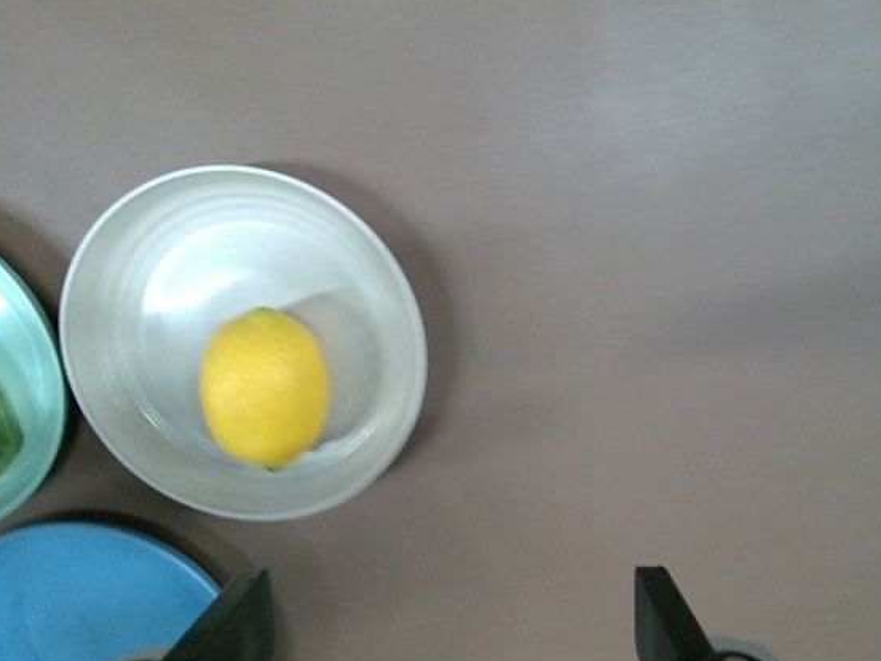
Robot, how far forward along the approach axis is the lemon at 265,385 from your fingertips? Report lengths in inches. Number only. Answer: 5.2
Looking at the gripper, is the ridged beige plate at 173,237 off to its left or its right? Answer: left
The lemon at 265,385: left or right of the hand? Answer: left
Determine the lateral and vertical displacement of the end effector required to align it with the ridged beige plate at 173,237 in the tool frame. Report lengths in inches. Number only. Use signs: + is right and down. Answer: [-6.2, -4.0]
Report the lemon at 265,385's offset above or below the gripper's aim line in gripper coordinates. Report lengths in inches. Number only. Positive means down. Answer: -1.1
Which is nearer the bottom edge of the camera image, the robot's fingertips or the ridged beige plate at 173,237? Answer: the robot's fingertips
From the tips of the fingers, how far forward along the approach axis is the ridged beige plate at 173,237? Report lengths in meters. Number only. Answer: 0.175
